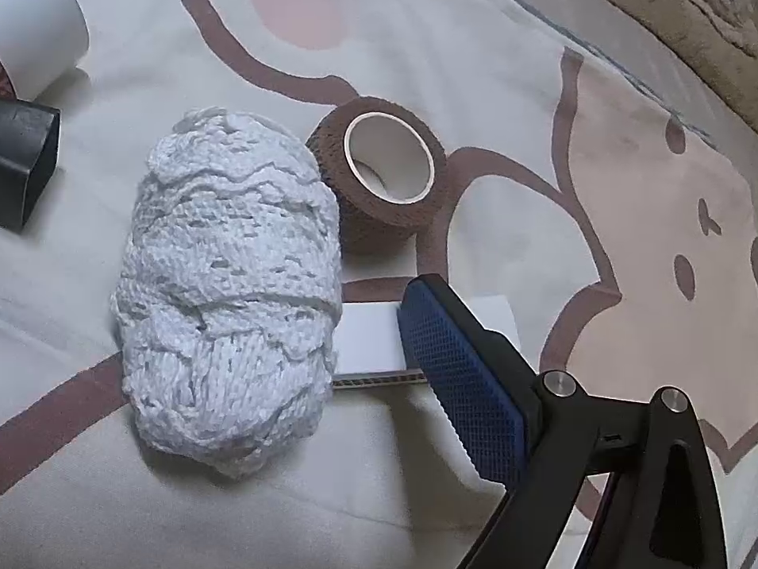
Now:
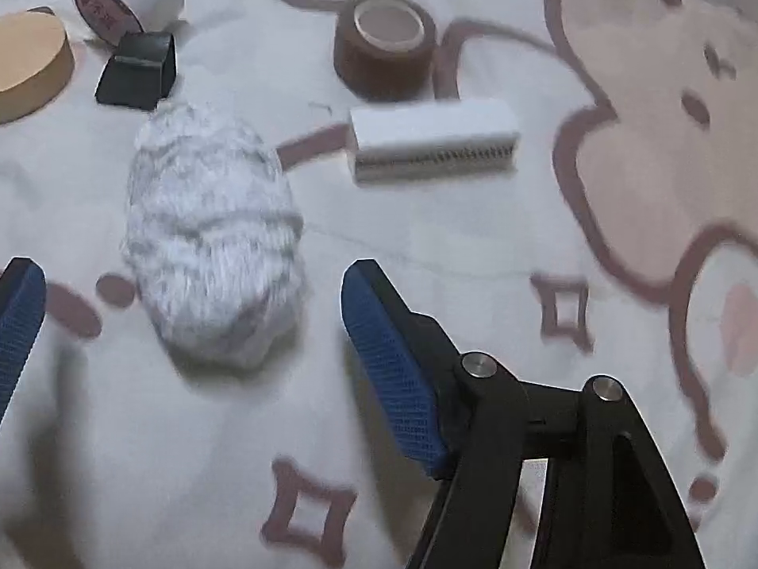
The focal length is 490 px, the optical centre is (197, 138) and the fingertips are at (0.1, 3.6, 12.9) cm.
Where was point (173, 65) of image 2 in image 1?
[51, 157]
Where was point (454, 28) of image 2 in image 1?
[456, 159]
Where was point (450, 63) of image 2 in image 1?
[443, 212]
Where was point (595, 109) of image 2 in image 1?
[600, 286]
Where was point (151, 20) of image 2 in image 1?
[28, 75]
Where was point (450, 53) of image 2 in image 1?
[444, 197]
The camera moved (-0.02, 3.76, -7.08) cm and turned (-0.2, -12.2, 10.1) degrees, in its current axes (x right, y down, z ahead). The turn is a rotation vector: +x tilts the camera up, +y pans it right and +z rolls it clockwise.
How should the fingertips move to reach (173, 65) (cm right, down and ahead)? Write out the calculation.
In image 1: (51, 157)
Lens distortion: small
Without the rotation = (51, 157) rotated by (0.2, 12.2, -10.1) degrees = (164, 170)
Parallax in y = 170 − 65 = 105 px
Pixels from centre = 170 − 138 = 32 px
Depth = (focal length × move down − pixels from centre × move ahead) ÷ parallax = (490 × 3.76 − 32 × (-7.08)) ÷ 105 = (1842.4 − (-226.56)) ÷ 105 = 2068.96 ÷ 105 = 19.7 cm
Right of the camera = (x − centre x) × depth ÷ focal length = (173 − 197) × 19.7 ÷ 490 = -1.0 cm
Down from the camera = (y − centre y) × depth ÷ focal length = (65 − 138) × 19.7 ÷ 490 = -2.9 cm
Offset = (right, down, depth) − fingertips = (-1.0, -2.9, 19.7) − (0.1, 3.6, 12.9) = (-1.1, -6.5, 6.8) cm
Would the fingertips close on that exact spot? no
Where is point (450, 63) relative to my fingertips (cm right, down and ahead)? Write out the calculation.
In image 1: (443, 212)
Lens distortion: large, but it mostly cancels out here
Without the rotation = (443, 212) rotated by (0.2, 12.2, -10.1) degrees = (602, 160)
Parallax in x = 602 − 450 = 152 px
Pixels from centre = 602 − 197 = 405 px
Depth = (focal length × move right − pixels from centre × move ahead) ÷ parallax = (490 × (-0.02) − 405 × (-7.08)) ÷ 152 = (-9.8 − (-2867.4)) ÷ 152 = 2857.6 ÷ 152 = 18.8 cm
Right of the camera ≈ 10.8 cm
Down from the camera ≈ -3.2 cm
Offset = (right, down, depth) − fingertips = (10.8, -3.2, 18.8) − (0.1, 3.6, 12.9) = (10.7, -6.8, 5.9) cm
Would the fingertips close on that exact spot? no
